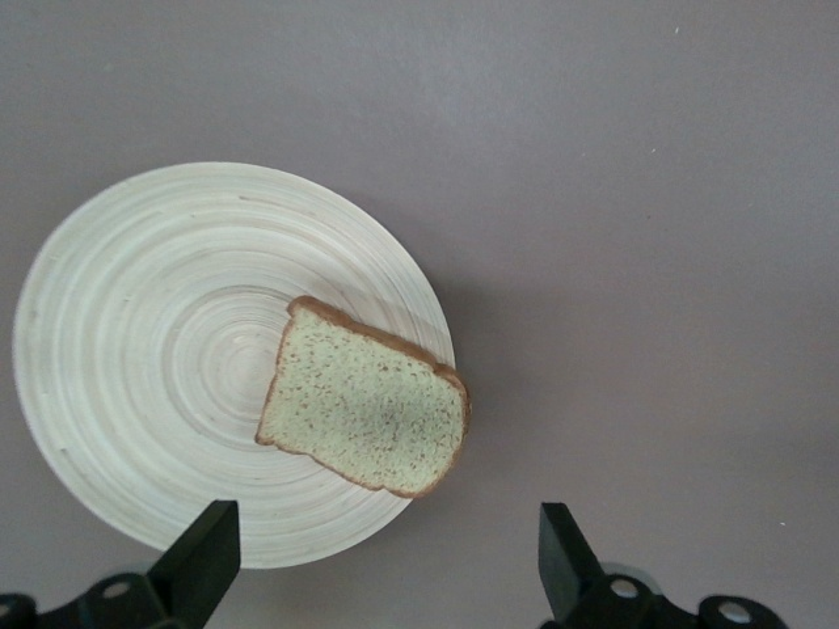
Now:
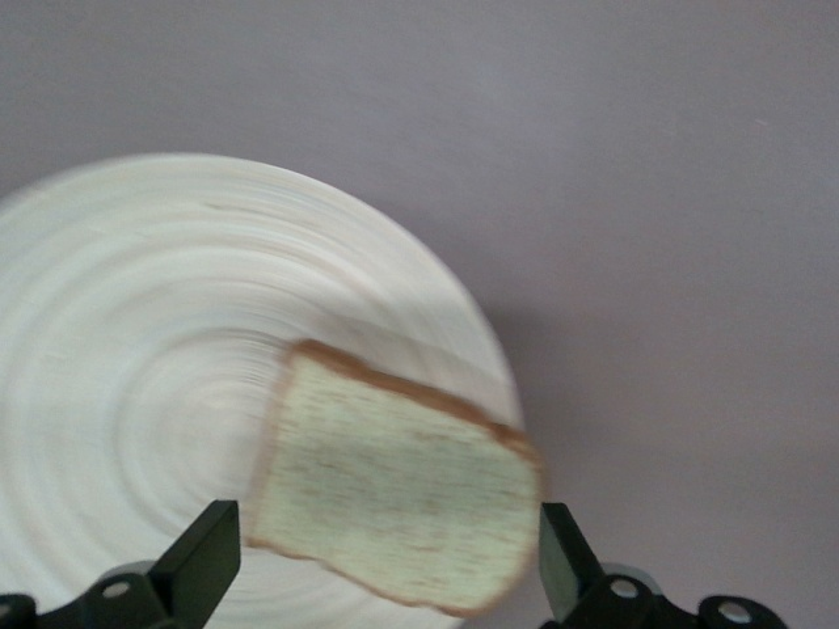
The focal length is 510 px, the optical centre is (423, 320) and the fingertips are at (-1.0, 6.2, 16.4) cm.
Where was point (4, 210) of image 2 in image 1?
[96, 194]
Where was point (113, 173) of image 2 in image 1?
[173, 172]
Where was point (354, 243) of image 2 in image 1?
[342, 228]
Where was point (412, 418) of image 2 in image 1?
[376, 355]
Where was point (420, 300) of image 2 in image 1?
[388, 272]
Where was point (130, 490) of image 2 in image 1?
[175, 399]
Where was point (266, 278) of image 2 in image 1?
[279, 250]
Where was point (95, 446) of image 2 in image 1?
[152, 366]
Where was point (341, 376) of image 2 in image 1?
[328, 323]
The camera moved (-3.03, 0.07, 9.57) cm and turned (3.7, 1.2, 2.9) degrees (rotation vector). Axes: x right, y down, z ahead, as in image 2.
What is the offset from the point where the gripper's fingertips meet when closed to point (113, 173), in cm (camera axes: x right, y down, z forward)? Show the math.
In image 1: (173, 172)
Lens distortion: small
With the camera's turn undone = (173, 172) rotated by (-3.7, -1.2, -2.9) degrees = (157, 219)
Parallax in y = 219 - 173 = 46 px
Pixels from centre = 219 - 320 = -101 px
Depth = (focal length · move down - pixels from centre · move ahead) / parallax = (510 · 0.07 - (-101) · 9.57) / 46 = (35.7 - (-966.57)) / 46 = 1002.27 / 46 = 21.8 cm
Right of the camera ≈ -13.5 cm
Down from the camera ≈ -6.3 cm
From the fingertips = (right, down, depth) - fingertips = (-13.5, -6.3, 21.8) - (-1.0, 6.2, 16.4) = (-12.5, -12.5, 5.4) cm
Between the fingers? no
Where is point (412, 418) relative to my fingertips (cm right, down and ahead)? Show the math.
In image 1: (376, 355)
Lens distortion: small
With the camera's turn undone = (376, 355) rotated by (-3.7, -1.2, -2.9) degrees = (368, 391)
Parallax in x = 368 - 412 = -44 px
Pixels from centre = 368 - 423 = -55 px
Depth = (focal length · move right - pixels from centre · move ahead) / parallax = (510 · (-3.03) - (-55) · 9.57) / (-44) = (-1545.3 - (-526.35)) / (-44) = -1018.95 / (-44) = 23.2 cm
Right of the camera = (x - centre x) · depth / focal length = (412 - 423) · 23.2 / 510 = -0.5 cm
Down from the camera = (y - centre y) · depth / focal length = (418 - 320) · 23.2 / 510 = 4.5 cm
From the fingertips = (right, down, depth) - fingertips = (-0.5, 4.5, 23.2) - (-1.0, 6.2, 16.4) = (0.5, -1.7, 6.8) cm
Between the fingers? no
